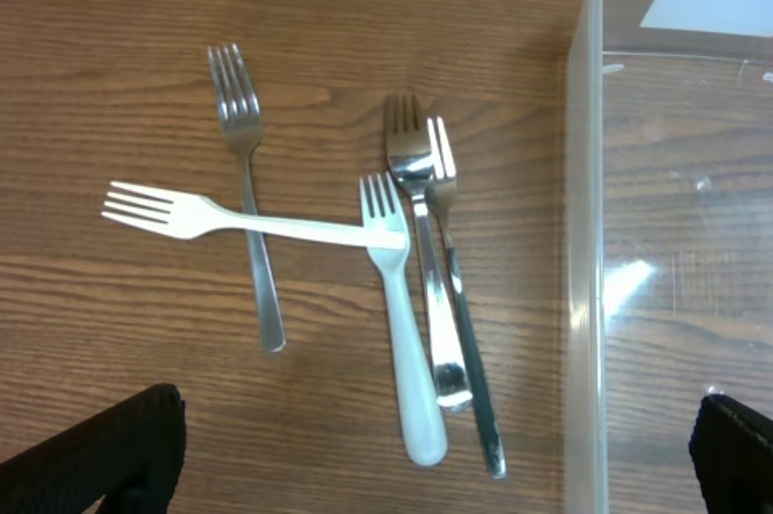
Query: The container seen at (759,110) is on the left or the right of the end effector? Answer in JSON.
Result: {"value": "right"}
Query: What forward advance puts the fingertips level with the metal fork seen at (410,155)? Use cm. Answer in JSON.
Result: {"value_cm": 22.4}
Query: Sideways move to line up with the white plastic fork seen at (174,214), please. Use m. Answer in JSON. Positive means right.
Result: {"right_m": -0.157}
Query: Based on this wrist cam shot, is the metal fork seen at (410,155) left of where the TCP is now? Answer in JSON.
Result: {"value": true}
